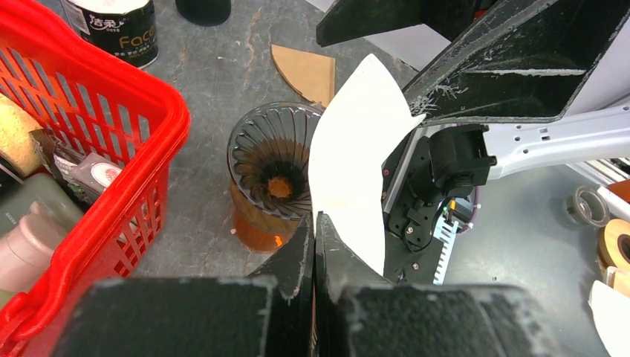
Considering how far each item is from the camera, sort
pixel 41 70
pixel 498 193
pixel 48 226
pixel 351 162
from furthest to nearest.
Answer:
pixel 498 193, pixel 48 226, pixel 41 70, pixel 351 162

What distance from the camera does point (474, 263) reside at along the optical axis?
51.7 cm

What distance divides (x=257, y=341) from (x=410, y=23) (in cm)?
22.5

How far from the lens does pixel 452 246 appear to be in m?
0.515

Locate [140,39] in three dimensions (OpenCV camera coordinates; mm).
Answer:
(-240, -187, 424)

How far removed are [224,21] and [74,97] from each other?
373 mm

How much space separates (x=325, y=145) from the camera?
0.412ft

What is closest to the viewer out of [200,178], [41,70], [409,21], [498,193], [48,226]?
[409,21]

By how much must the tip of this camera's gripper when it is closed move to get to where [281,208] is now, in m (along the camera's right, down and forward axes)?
(-0.032, 0.008, 0.137)

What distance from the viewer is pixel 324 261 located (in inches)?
3.43

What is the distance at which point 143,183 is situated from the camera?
192 millimetres

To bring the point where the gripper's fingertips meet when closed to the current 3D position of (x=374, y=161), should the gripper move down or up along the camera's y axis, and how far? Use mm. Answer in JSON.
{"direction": "up", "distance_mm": 26}

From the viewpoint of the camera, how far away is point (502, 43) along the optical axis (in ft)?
0.408

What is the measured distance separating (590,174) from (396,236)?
0.513m

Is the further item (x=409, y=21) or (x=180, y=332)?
(x=409, y=21)

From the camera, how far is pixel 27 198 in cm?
30.8

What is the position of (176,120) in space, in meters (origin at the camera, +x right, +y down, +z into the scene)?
(-0.092, -0.038, 0.205)

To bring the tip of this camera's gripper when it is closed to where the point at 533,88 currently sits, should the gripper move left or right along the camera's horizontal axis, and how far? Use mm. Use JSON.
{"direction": "right", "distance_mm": 98}

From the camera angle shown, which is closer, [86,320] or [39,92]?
[86,320]

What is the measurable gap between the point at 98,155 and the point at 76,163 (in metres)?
0.021

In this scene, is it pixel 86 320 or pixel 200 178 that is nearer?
pixel 86 320

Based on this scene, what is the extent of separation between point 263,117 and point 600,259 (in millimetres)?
681

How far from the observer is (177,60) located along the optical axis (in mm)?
496

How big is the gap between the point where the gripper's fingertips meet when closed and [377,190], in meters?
0.033

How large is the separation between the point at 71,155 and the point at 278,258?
292 millimetres

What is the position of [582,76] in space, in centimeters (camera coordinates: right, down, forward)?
(10.7, -4.2, 12.9)

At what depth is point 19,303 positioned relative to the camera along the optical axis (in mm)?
146
